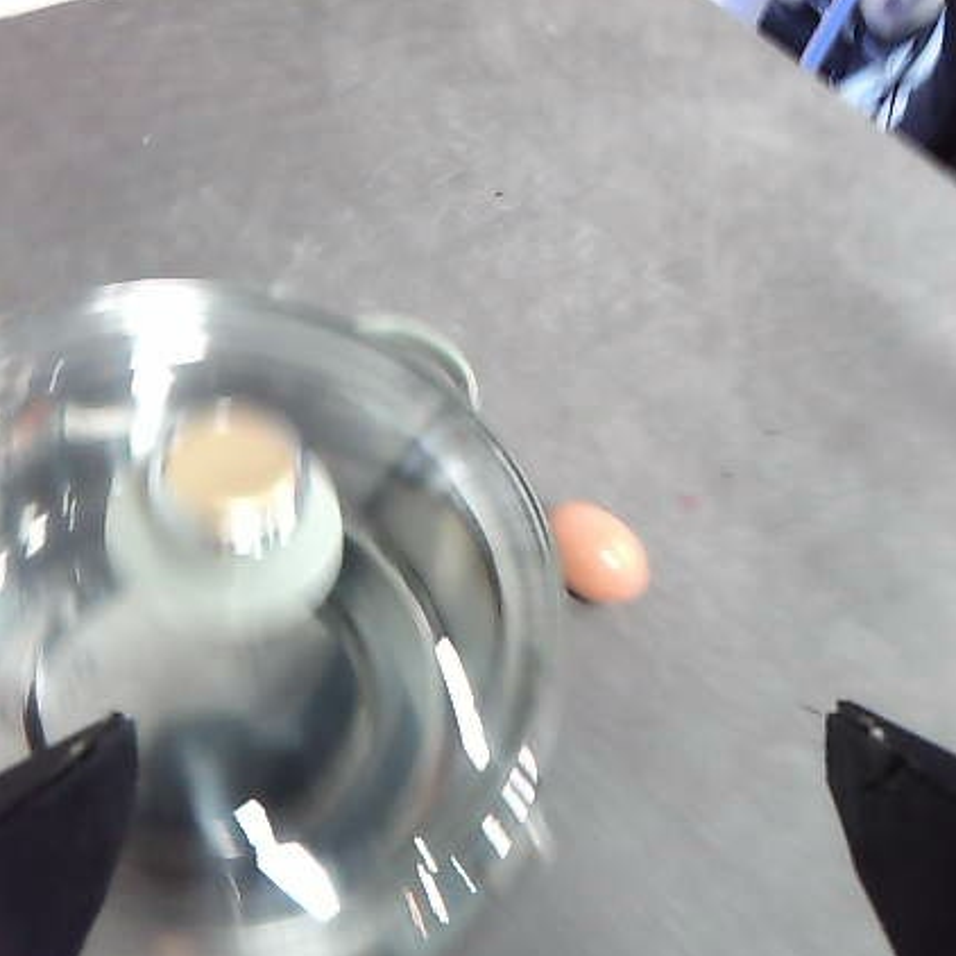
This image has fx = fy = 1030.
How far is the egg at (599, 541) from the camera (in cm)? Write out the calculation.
Physical span ≈ 5.2 cm
Edges: (590, 503), (614, 600)
Span in pixels = √((614 − 590)² + (600 − 503)²) = 100 px
Depth = focal length × physical span ÷ span in pixels = 1030 × 5.2 ÷ 100 = 53.6 cm
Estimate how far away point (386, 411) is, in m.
0.417
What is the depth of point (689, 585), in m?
0.563
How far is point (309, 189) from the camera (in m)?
0.656
